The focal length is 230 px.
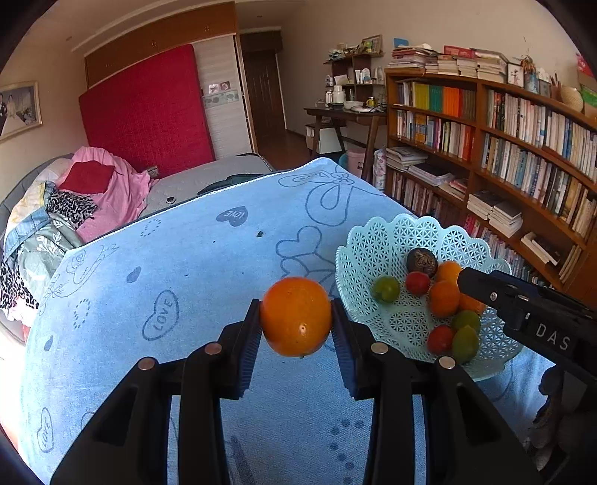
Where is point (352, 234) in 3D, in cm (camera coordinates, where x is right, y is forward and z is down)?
(5.8, 23.5, -1.2)

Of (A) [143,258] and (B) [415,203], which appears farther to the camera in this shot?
(B) [415,203]

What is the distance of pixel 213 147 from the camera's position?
2.88 m

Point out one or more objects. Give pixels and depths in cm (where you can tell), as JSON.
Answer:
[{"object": "red mattress", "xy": [149, 112], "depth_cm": 209.1}, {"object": "basket", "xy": [377, 239], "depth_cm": 26.0}, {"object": "blue cloth", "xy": [179, 269], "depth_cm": 32.0}, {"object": "bookshelf", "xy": [504, 131]}, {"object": "orange", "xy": [296, 316], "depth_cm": 9.9}]

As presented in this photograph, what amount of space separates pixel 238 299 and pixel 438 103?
5.232 ft

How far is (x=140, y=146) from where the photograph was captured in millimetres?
2264

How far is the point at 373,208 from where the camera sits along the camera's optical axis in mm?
389

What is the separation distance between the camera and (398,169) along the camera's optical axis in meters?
1.57

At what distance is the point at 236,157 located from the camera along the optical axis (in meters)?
2.05

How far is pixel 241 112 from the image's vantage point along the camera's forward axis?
2.85m

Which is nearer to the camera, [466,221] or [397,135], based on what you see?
[466,221]

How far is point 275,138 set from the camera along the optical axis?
4.38 meters

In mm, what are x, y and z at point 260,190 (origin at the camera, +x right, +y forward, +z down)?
(-81, 501, -126)

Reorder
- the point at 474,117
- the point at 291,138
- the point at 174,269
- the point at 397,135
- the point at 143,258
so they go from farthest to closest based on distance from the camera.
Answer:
the point at 291,138 → the point at 397,135 → the point at 474,117 → the point at 143,258 → the point at 174,269

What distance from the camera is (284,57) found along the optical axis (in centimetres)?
362.5

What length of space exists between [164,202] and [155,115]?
1.72 metres

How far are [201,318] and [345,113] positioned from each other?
1883mm

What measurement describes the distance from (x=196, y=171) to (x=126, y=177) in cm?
66.3
